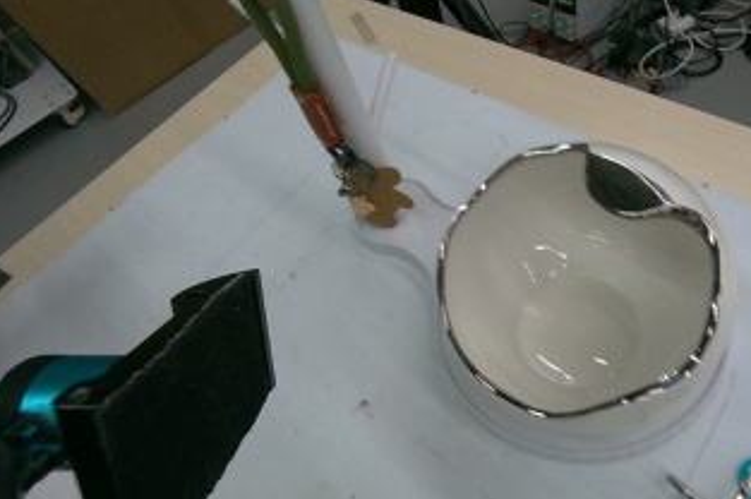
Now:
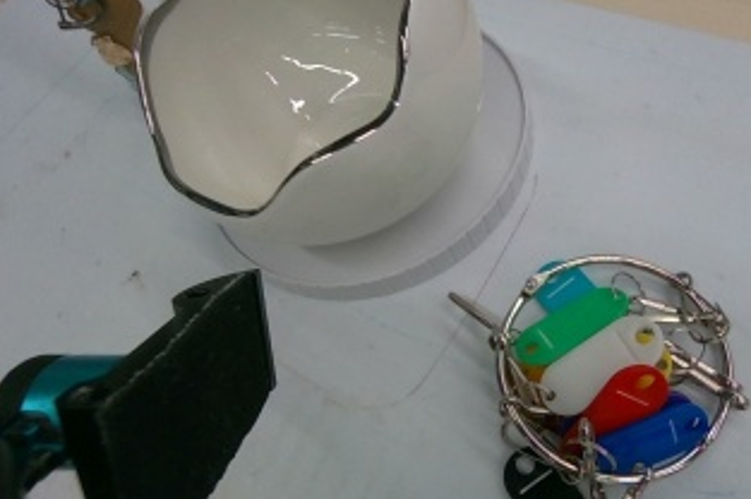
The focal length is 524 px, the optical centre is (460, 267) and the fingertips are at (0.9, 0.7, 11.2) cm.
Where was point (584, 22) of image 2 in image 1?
out of view
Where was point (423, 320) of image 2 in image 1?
[639, 493]
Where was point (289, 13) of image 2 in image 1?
[542, 212]
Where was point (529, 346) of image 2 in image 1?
out of view
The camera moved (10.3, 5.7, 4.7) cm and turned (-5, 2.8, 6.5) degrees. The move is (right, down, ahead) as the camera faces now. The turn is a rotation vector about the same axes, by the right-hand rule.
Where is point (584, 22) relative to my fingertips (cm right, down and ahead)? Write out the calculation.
Same point in image 1: out of view, so can't triangulate
Depth by eye ≈ 28.1 cm
Right of the camera ≈ 6.7 cm
Down from the camera ≈ -13.3 cm
Offset = (right, down, depth) − fingertips = (6.7, -13.3, 28.1) − (0.9, 0.7, 11.2) = (5.8, -14.0, 16.9) cm
Would the fingertips close on that exact spot? no
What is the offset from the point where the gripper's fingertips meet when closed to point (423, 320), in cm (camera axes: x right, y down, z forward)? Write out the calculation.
Same point in image 1: (639, 493)
Lens distortion: small
Corrected for the turn = (639, 493) rotated by (5, -2.8, -6.5) degrees = (627, 419)
Disparity in x = 627 − 423 = 204 px
Pixels from centre = 627 − 460 = 167 px
Depth = (focal length × move right − pixels from centre × move ahead) / disparity = (524 × 10.3 − 167 × 4.7) / 204 = (5397.2 − 784.9) / 204 = 4612.3 / 204 = 22.6 cm
Right of the camera = (x − centre x) × depth / focal length = (423 − 460) × 22.6 / 524 = -1.6 cm
Down from the camera = (y − centre y) × depth / focal length = (320 − 267) × 22.6 / 524 = 2.3 cm
Offset = (right, down, depth) − fingertips = (-1.6, 2.3, 22.6) − (0.9, 0.7, 11.2) = (-2.5, 1.6, 11.4) cm
Would the fingertips close on that exact spot? no
